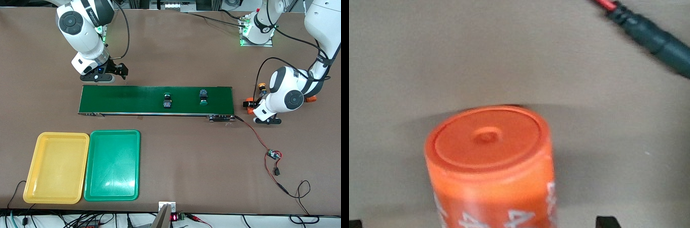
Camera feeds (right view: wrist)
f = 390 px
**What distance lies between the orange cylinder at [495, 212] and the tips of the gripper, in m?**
0.038

